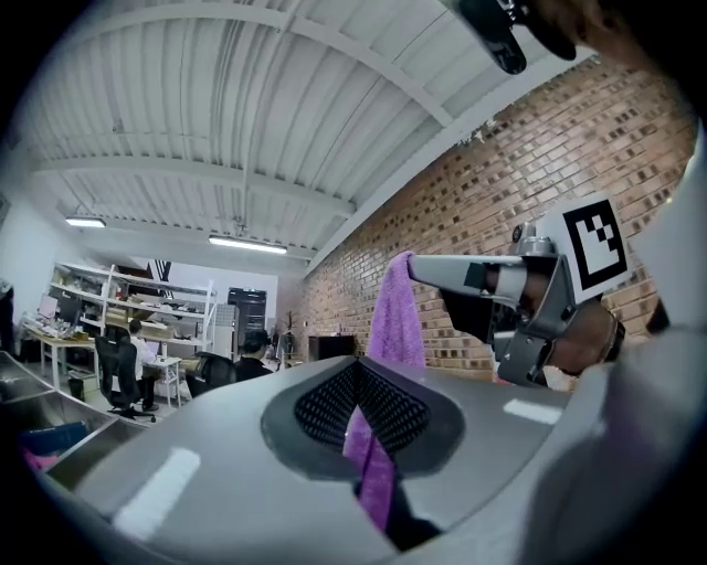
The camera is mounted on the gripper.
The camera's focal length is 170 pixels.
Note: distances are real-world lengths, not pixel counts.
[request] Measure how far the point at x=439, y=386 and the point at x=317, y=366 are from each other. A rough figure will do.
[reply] 6 centimeters.
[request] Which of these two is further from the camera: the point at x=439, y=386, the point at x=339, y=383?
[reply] The point at x=339, y=383.
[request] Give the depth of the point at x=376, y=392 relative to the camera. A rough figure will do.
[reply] 8 centimeters.
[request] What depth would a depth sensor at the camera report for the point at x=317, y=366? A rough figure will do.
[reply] 9 centimeters.
